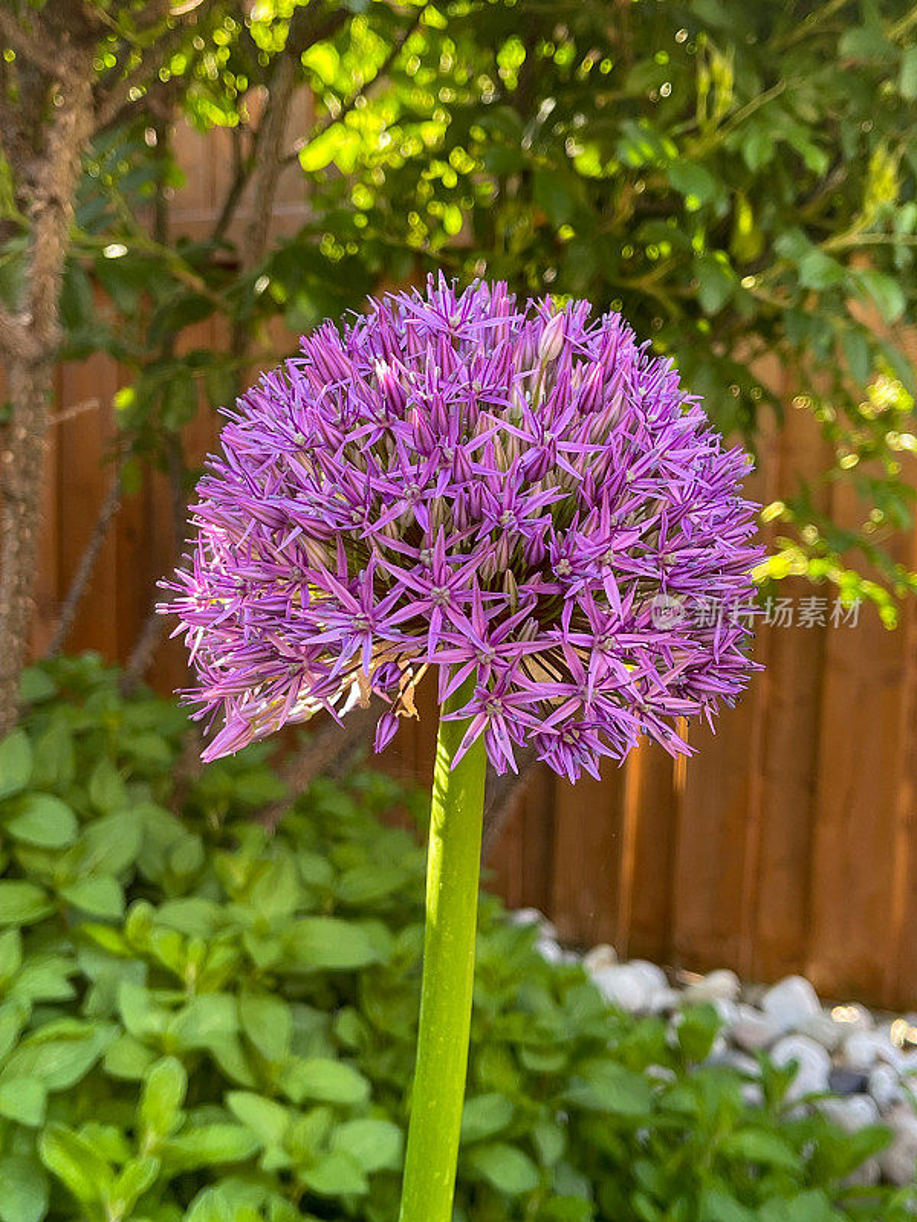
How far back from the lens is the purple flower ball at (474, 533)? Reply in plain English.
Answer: About 32.9 cm.
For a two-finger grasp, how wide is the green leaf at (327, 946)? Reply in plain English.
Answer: About 1.7 cm across.
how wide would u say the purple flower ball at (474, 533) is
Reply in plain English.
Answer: roughly 11.5 cm
